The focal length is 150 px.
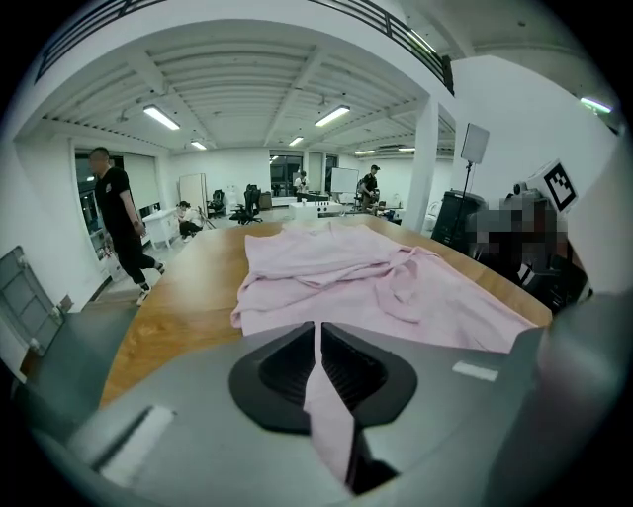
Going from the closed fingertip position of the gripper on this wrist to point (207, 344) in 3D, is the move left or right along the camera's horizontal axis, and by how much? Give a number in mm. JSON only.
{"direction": "left", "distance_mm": 164}

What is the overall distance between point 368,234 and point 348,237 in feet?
0.30

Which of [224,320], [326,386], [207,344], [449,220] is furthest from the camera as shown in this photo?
[449,220]

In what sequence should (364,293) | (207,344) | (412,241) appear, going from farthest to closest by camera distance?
(412,241)
(364,293)
(207,344)

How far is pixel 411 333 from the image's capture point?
188mm

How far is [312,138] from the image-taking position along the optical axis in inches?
187.69

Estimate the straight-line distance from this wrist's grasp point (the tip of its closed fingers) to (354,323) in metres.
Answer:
0.13

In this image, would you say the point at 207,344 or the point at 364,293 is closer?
the point at 207,344

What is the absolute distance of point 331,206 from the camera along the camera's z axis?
13.860ft

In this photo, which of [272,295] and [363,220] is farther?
[363,220]

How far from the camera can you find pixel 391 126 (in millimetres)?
3034

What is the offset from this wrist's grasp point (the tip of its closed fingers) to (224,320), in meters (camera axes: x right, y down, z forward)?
(-0.157, 0.062, 0.102)

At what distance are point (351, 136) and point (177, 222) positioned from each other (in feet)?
19.78

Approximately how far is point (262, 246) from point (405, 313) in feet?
1.30

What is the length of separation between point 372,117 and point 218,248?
158.38 inches

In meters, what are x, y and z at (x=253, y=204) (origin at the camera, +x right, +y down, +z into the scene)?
(-1.727, -1.314, 3.980)

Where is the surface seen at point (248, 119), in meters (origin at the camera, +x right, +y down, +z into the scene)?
(-1.643, -3.289, 2.834)

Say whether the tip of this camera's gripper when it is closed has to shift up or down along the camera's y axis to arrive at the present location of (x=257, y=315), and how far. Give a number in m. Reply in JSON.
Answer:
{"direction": "down", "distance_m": 0.045}

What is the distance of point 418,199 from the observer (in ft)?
5.96

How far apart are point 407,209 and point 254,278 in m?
2.41

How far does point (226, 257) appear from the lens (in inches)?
15.61

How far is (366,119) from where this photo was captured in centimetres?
275.0

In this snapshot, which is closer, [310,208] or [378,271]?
[378,271]

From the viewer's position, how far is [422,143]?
5.001 feet

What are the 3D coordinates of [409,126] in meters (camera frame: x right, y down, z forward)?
(2.315, -3.022, 2.619)

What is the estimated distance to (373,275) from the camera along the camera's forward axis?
0.31 metres

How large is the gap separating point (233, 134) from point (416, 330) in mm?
5775
